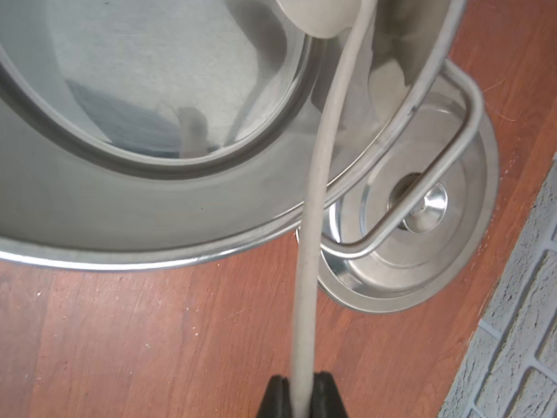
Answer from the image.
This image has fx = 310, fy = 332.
Operator: Which is nearer to the camera, would you say: the surface at x=509, y=392 or the surface at x=133, y=139? Tell me briefly.
Robot: The surface at x=133, y=139, I think.
Operator: How far back from the lens is the surface at x=166, y=8? A rough figure will do. Tell me briefly.
Robot: 25 centimeters, roughly.
Operator: What is the distance between the camera and the surface at x=470, y=391? A rough figure will do. Tell me briefly.
Robot: 47 centimeters, roughly.
Operator: What is the distance between the camera and the surface at x=132, y=155? A rough figure will do. Answer in a sentence.
Robot: It's roughly 26 centimeters from the lens.
